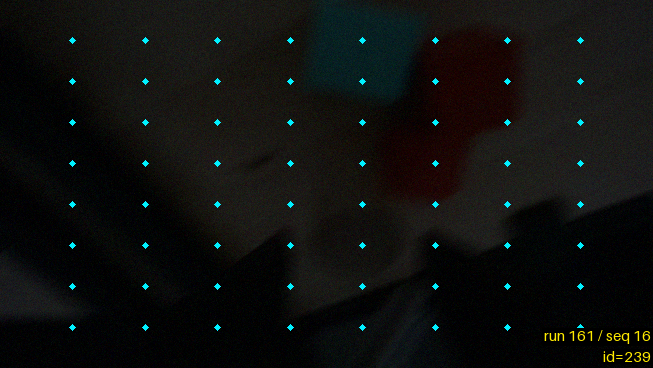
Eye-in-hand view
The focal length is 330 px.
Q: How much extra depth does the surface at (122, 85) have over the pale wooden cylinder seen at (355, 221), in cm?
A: The surface at (122, 85) is farther by 3.9 cm.
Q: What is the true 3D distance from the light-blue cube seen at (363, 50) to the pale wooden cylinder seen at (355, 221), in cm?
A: I'd say 5.7 cm.
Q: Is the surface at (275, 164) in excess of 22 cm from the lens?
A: Nope
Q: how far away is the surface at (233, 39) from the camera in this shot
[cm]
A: It's about 12.6 cm away.
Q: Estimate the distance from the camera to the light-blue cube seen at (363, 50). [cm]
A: Close to 10.9 cm.
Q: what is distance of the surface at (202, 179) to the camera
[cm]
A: It's 16.2 cm away.
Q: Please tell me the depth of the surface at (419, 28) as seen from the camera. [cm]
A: Estimated at 10.5 cm.
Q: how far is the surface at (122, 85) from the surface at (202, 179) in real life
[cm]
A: Approximately 5.2 cm.
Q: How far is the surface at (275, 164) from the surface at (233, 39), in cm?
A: Around 5.6 cm, point to point.
